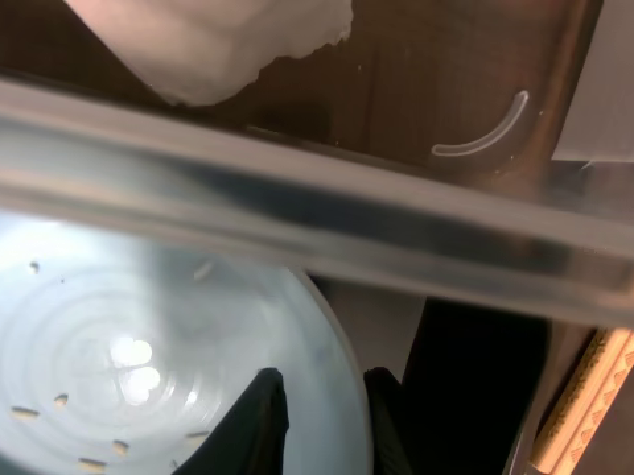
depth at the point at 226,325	11.2 cm
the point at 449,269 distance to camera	12.5 cm
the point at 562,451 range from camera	13.5 cm
